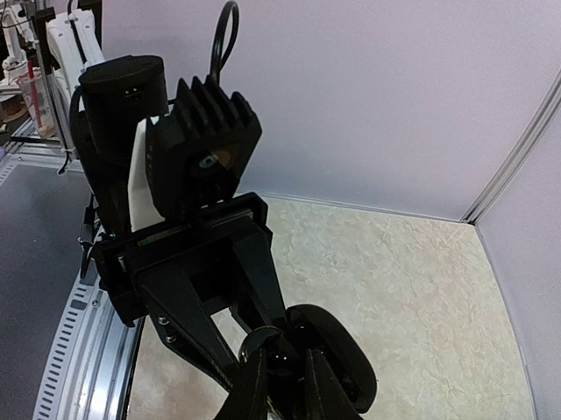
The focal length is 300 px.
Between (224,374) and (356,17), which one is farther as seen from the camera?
(356,17)

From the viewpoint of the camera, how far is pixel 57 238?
44.2 cm

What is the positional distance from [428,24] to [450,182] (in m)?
0.380

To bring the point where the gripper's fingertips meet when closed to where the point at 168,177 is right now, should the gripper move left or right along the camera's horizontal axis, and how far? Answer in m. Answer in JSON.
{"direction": "left", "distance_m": 0.038}

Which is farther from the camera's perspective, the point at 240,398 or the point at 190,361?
the point at 190,361

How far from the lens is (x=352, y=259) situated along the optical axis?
535 mm

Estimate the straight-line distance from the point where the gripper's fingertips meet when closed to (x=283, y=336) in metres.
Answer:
0.020

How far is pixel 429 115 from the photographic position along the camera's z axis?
0.510 metres

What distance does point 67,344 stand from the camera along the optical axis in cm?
33.0

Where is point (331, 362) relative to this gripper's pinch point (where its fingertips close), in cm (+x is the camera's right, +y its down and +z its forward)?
(1.8, 0.7, 1.1)

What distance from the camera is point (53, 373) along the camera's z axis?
29.5 centimetres

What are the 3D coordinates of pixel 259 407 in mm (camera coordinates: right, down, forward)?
(-6, 50, 64)

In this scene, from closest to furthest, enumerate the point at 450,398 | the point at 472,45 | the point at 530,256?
the point at 450,398
the point at 472,45
the point at 530,256

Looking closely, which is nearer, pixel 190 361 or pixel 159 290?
pixel 159 290

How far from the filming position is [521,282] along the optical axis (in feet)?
1.630

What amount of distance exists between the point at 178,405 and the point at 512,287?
690mm

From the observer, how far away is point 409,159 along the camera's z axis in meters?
0.592

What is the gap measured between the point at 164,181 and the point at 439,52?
0.517 m

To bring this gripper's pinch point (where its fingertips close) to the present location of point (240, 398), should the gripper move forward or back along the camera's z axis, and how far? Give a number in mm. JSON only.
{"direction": "back", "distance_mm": 29}

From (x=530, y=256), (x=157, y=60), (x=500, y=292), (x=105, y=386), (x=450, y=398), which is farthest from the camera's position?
(x=500, y=292)

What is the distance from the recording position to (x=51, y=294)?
1.221 ft

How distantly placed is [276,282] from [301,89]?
0.429m

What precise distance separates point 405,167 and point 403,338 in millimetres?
355

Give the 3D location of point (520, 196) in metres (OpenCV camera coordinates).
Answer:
(0.550, -0.029, 0.538)

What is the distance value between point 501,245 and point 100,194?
0.779m

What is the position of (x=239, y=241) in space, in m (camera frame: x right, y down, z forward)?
(-0.021, 0.016, 0.145)

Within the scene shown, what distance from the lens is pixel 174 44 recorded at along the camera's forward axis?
0.426 metres
